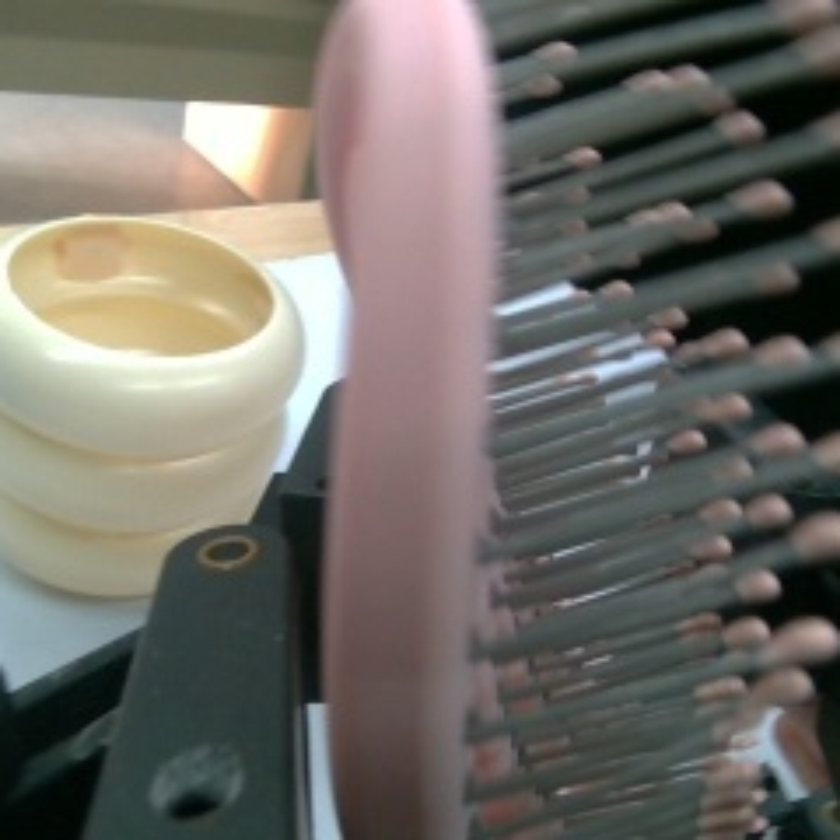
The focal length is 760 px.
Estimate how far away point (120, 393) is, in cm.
20.7
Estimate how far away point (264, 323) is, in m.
0.26
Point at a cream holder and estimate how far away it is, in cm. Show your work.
Location: (127, 327)
Opposite edges: (129, 218), (129, 593)
Span in pixels = 593 - 218 = 375 px
Real span ≈ 12.8 cm
Distance from the camera = focal length × real span / span in pixels = 760 × 12.8 / 375 = 25.9 cm
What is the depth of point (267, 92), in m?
1.68
